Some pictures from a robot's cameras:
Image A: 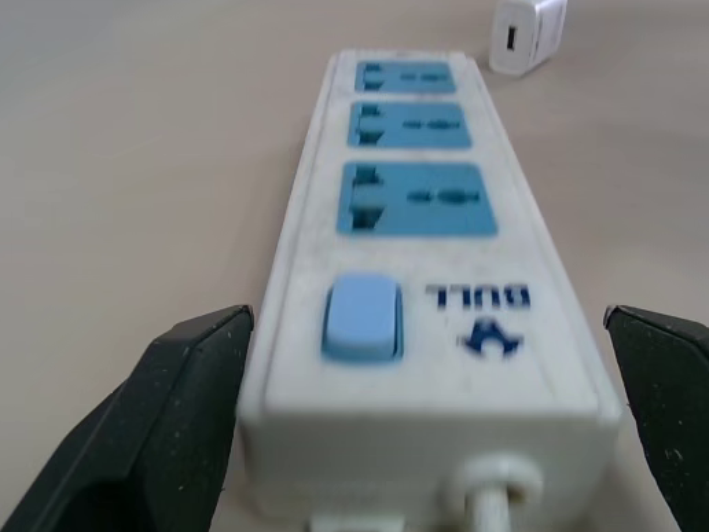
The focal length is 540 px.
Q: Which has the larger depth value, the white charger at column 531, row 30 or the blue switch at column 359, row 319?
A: white charger
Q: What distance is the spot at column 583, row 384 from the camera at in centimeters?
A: 8.4
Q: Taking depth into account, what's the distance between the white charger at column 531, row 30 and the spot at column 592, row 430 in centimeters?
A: 24.3
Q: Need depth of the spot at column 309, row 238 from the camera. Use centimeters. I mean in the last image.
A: 12.0
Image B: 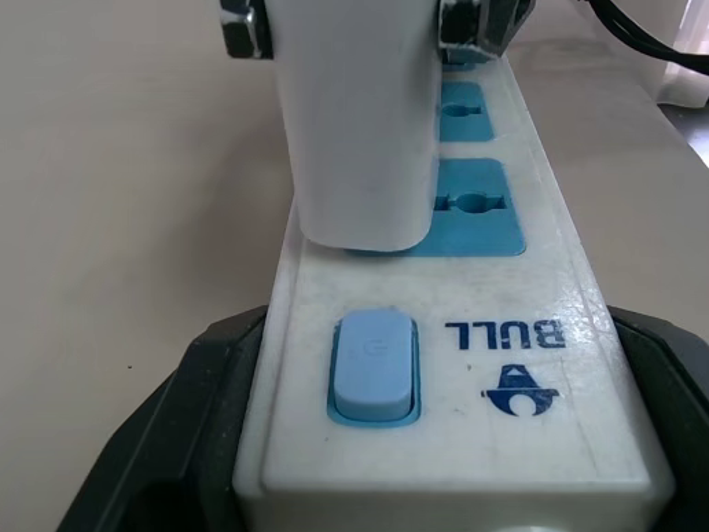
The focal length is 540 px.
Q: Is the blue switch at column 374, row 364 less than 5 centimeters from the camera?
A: No.
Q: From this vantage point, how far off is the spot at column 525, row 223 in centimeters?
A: 10.6
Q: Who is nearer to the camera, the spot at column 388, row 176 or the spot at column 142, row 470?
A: spot at column 142, row 470
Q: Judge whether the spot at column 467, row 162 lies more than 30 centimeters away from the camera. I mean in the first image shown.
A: No.
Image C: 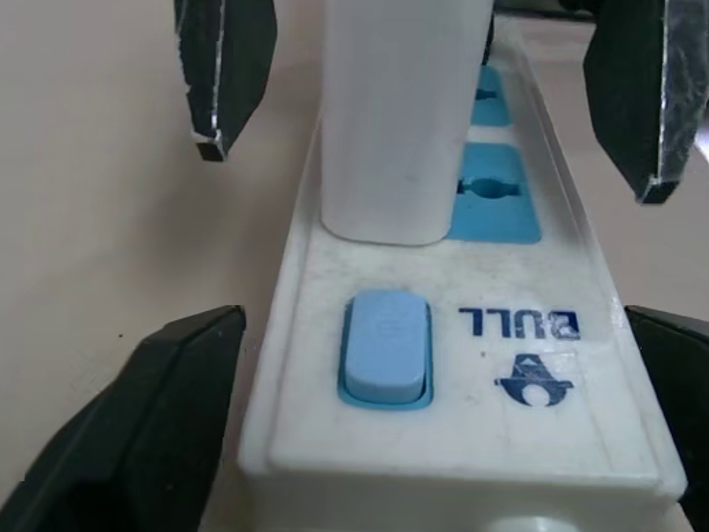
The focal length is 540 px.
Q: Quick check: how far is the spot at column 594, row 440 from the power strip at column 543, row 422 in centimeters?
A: 0.7
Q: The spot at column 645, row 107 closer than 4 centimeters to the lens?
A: No.
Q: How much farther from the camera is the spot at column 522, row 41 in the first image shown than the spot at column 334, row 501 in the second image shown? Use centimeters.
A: 20.6
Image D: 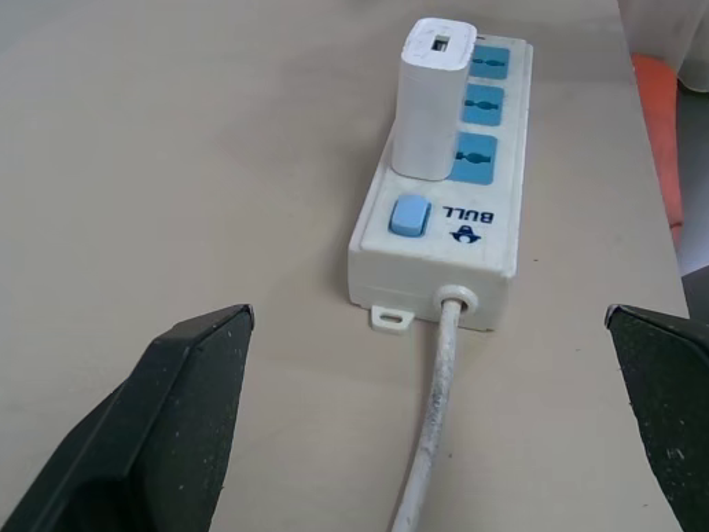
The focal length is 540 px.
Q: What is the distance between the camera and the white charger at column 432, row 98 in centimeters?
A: 18.0
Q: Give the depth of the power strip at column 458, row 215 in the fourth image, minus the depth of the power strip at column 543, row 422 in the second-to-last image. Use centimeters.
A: 12.2
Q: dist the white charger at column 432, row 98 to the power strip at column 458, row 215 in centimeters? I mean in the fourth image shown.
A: 4.2
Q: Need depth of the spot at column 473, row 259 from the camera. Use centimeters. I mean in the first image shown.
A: 11.1
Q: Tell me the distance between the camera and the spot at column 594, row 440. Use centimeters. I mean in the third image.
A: 7.0
